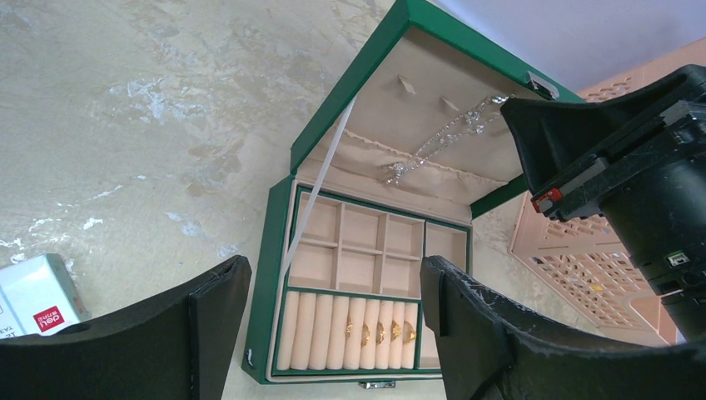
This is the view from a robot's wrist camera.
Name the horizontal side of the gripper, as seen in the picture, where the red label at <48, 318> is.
Left
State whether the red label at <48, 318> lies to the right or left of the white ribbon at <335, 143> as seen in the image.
Left
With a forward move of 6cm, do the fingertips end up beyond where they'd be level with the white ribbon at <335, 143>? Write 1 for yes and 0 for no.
0
